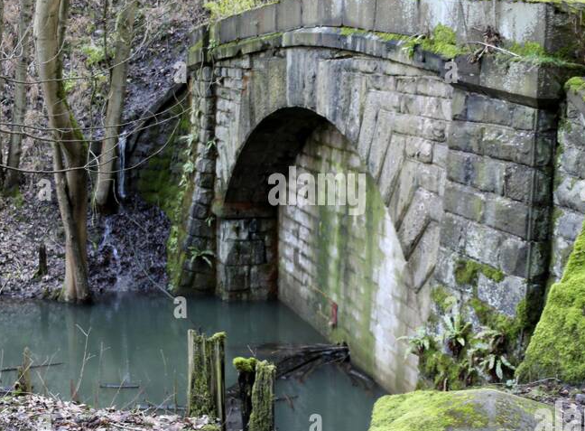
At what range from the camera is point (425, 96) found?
22.5ft

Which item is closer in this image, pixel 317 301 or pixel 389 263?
pixel 389 263

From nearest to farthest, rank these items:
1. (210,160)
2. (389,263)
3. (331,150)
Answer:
(389,263) → (331,150) → (210,160)

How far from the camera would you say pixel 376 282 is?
377 inches

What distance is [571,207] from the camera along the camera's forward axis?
534 cm

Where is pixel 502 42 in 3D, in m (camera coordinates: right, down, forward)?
(1.42, -1.17, 5.78)

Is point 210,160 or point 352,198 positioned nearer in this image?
point 352,198

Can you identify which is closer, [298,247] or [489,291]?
[489,291]

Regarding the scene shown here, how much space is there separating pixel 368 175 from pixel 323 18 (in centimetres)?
215

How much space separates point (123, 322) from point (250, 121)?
331cm

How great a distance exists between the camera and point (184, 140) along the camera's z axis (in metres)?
13.7

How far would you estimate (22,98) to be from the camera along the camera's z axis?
42.7ft

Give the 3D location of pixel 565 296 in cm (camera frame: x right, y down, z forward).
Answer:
(155, 46, 481)

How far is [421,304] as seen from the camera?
276 inches

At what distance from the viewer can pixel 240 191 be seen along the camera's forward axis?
1272 centimetres

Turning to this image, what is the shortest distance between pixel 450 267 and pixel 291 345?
4865mm

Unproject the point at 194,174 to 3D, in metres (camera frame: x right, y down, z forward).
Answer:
(-1.48, -0.61, 13.05)

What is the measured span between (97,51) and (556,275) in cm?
1159

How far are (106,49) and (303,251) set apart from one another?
506 cm

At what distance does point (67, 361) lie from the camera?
10243 mm

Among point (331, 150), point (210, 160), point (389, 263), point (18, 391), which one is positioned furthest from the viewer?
point (210, 160)

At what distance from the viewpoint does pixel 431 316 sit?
6694 millimetres

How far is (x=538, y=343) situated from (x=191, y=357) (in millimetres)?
2304
